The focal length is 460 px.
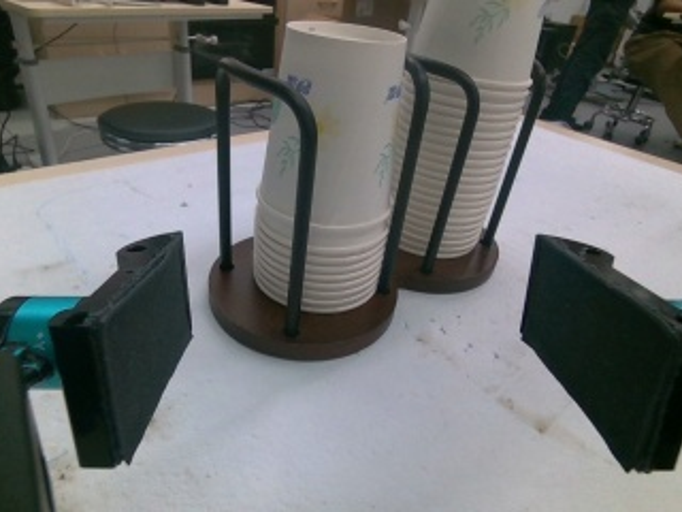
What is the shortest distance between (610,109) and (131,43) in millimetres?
3163

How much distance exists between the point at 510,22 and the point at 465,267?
13.9cm

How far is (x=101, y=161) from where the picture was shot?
403 mm

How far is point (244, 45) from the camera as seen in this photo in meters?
2.608

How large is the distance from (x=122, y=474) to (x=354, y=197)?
144 millimetres

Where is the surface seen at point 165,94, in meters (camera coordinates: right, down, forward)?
(-0.741, -0.679, 1.894)

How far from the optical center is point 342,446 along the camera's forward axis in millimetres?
187

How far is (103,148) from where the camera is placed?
1942 millimetres

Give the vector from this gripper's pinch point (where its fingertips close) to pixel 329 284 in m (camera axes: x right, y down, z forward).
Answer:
(-0.010, 0.008, 0.115)

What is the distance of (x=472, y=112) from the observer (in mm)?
230

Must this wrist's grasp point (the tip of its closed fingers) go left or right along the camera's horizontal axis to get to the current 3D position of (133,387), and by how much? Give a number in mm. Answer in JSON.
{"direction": "left", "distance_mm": 38}

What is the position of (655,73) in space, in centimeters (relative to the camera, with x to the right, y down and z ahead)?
(182.2, -106.0, 276.9)

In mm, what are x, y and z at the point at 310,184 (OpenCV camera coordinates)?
(-12, -28, 178)

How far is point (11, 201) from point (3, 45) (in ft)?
7.699

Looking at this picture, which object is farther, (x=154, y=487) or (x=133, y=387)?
(x=154, y=487)

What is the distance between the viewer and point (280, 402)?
0.662 feet

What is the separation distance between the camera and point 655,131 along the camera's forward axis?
124.73 inches

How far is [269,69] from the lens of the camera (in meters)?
2.751

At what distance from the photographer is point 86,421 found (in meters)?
0.069

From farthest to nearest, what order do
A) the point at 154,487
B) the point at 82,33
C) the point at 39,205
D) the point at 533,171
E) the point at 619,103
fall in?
the point at 619,103 > the point at 82,33 > the point at 533,171 > the point at 39,205 > the point at 154,487

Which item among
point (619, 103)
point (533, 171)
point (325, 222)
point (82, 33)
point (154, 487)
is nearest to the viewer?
point (154, 487)

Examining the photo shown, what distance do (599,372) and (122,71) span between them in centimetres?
196.3

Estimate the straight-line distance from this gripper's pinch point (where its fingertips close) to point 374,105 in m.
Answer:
0.106

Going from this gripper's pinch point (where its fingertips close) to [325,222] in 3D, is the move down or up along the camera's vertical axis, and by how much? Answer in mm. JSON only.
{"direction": "up", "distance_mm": 21}

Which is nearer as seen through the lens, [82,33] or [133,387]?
[133,387]

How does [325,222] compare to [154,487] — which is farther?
[325,222]
